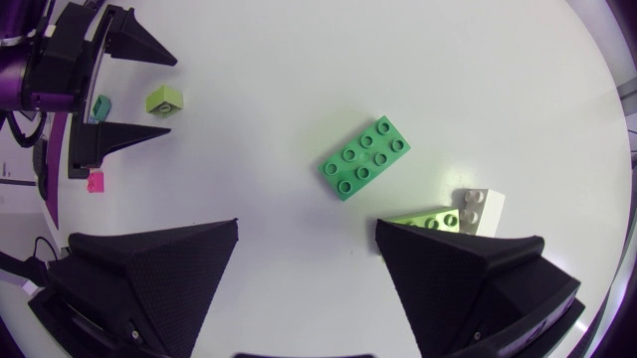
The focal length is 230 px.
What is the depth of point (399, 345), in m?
0.152
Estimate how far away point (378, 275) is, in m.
0.164
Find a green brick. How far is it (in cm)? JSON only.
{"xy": [374, 149], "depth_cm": 15.6}
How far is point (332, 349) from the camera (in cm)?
16.4
